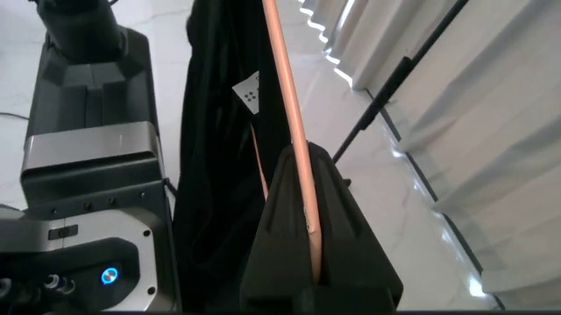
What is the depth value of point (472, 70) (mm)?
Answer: About 1291 millimetres
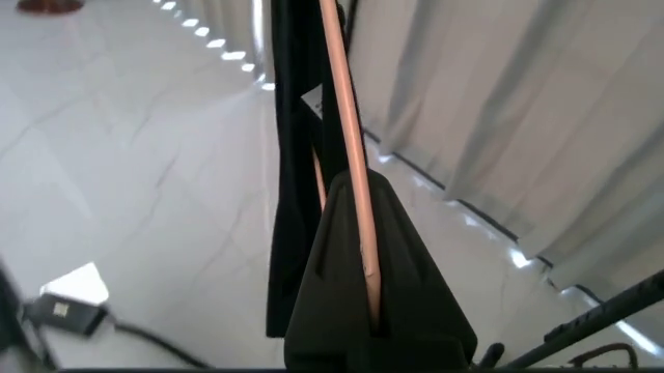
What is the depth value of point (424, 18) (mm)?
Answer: About 1297 millimetres
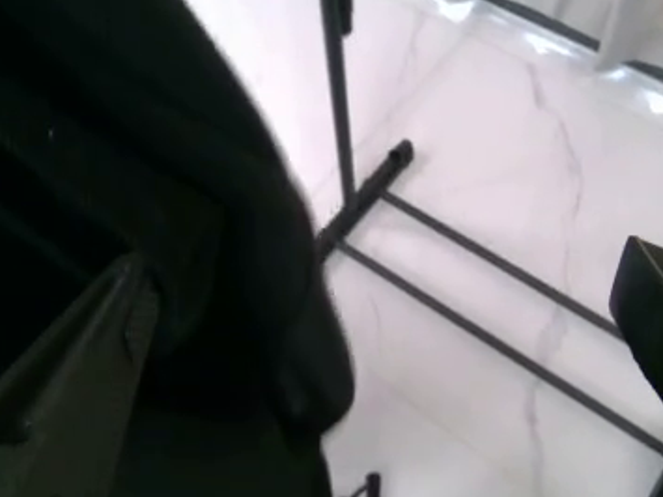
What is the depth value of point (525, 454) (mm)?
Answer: About 970 millimetres
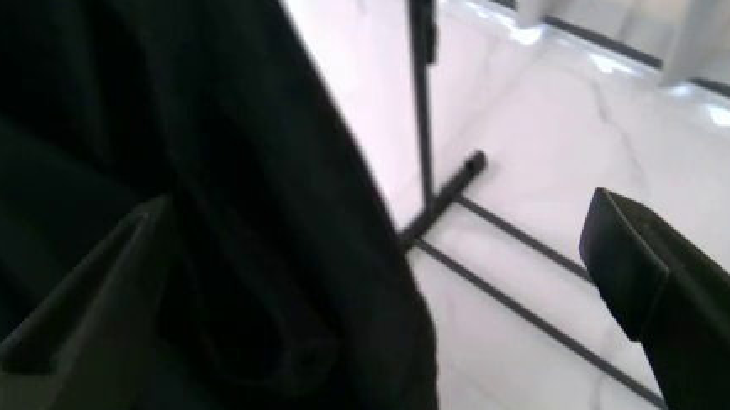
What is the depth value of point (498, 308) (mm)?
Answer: About 1104 millimetres
